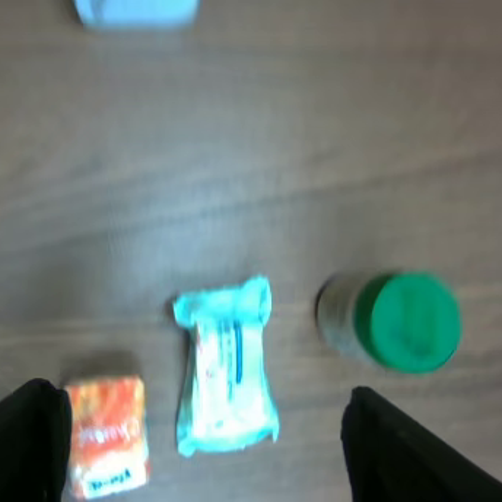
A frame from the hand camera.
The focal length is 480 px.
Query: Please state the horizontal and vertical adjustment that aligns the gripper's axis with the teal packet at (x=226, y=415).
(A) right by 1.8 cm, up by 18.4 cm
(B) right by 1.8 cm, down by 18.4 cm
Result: B
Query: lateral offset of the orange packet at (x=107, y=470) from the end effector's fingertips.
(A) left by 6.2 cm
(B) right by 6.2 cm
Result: A
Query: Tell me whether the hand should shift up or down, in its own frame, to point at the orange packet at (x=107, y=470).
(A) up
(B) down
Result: B
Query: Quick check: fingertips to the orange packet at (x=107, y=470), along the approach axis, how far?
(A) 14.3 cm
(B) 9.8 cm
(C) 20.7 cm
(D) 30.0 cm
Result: A
